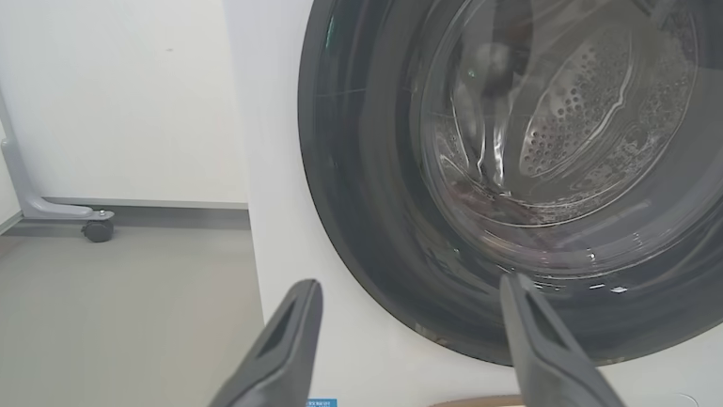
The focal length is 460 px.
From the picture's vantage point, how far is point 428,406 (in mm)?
528

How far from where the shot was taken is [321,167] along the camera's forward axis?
37.6 cm

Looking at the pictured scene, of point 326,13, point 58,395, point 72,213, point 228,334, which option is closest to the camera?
point 326,13

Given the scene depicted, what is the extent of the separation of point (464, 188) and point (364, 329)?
17.6cm

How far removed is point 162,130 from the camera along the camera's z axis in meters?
0.929

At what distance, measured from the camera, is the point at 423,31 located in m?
0.352

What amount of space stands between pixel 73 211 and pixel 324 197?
856 mm

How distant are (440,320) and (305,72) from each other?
25.3 centimetres

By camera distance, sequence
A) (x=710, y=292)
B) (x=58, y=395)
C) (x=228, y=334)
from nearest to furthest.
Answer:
(x=710, y=292) < (x=58, y=395) < (x=228, y=334)

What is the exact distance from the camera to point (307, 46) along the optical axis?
1.050ft

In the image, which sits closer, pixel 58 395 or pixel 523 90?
pixel 523 90

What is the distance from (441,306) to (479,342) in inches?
2.19

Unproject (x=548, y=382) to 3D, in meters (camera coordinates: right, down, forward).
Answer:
(0.033, 0.032, 0.081)

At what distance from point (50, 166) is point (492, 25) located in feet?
3.093

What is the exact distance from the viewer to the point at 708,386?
20.45 inches

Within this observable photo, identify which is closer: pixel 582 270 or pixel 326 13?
pixel 326 13

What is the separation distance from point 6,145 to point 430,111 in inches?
35.75

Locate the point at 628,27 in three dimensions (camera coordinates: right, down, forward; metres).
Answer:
(0.223, -0.147, 0.374)

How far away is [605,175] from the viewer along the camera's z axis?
17.66 inches

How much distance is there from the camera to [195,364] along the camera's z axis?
75.0cm

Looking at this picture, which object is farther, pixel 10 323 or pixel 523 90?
pixel 10 323

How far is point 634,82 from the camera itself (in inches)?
15.84

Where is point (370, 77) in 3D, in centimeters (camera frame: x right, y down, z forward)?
(0.7, -9.4, 35.4)
